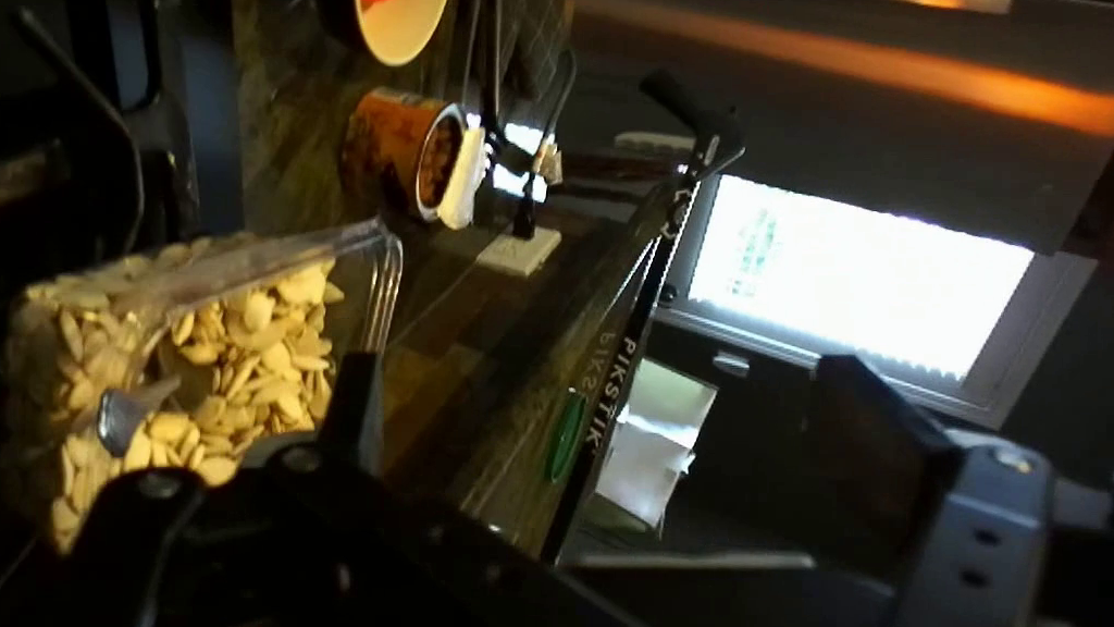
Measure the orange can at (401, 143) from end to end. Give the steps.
Real size ≈ 6.8 cm
Endpoints: (388, 190), (415, 95)
Size in pixels = √((415 - 388)² + (190 - 95)²) = 99 px
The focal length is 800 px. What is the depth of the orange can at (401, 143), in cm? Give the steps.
Depth = focal length · real size / size in pixels = 800 · 6.8 / 99 = 54.9 cm
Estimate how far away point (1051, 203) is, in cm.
170.7
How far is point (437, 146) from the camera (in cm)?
57.9
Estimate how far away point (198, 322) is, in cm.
32.6
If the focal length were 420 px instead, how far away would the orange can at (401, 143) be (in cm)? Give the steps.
Depth = focal length · real size / size in pixels = 420 · 6.8 / 99 = 28.8 cm
